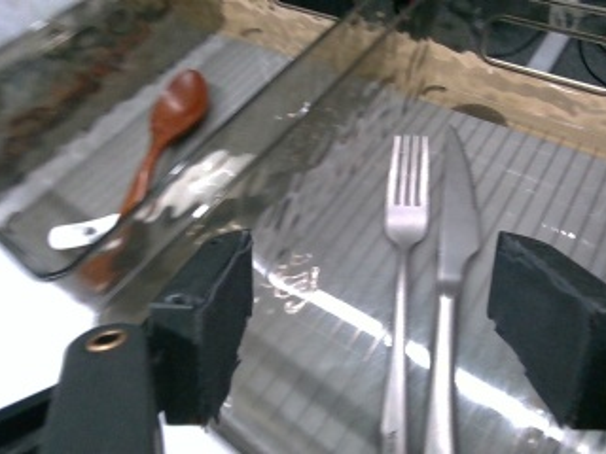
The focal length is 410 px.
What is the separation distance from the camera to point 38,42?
0.276 meters

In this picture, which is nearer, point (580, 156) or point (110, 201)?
point (580, 156)

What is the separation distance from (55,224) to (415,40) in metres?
0.264

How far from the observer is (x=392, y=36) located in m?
0.263

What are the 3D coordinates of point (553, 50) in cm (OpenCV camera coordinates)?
(14.4, -10.2, 22.5)

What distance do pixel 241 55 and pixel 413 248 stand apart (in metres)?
0.234

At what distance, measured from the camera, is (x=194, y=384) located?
7.0 centimetres

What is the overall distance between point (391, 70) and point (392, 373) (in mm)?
199

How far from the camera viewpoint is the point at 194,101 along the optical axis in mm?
299

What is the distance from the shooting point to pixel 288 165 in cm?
23.7

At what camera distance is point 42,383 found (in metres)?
0.217

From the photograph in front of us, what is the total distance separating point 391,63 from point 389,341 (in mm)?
184

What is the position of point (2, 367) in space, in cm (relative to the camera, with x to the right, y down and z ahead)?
(-15.7, 7.4, 22.6)

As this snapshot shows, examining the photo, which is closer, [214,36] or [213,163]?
[213,163]

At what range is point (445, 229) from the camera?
223mm

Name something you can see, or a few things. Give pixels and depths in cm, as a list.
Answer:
- knife (453, 256): 21.3 cm
- fork (404, 246): 22.3 cm
- bin (593, 142): 23.7 cm

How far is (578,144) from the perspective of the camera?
243 mm

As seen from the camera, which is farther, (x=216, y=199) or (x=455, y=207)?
(x=455, y=207)
